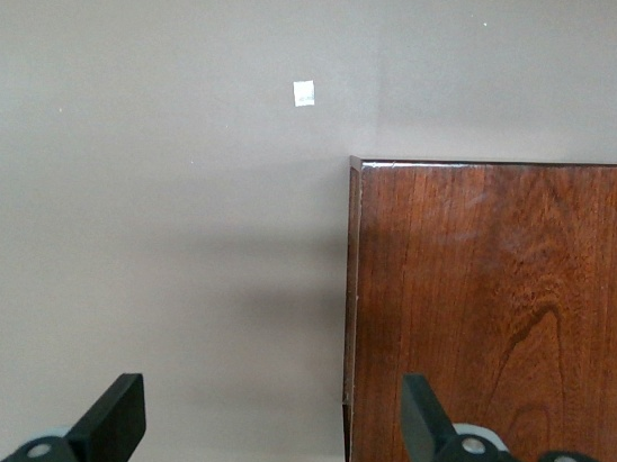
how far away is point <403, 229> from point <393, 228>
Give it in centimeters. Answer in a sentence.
Point <393, 228> and point <403, 229> are 0.8 cm apart.
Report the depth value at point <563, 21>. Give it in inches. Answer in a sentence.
Along the camera's viewing axis, point <563, 21> is 20.2 in out.
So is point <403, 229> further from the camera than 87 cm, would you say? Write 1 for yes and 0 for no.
0
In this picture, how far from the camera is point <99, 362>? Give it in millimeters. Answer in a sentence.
In this image, the depth of point <99, 362> is roughly 615 mm.
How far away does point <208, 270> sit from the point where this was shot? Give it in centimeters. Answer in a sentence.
The range from the camera to point <208, 270> is 58.5 cm.
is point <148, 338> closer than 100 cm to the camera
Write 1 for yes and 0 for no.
1
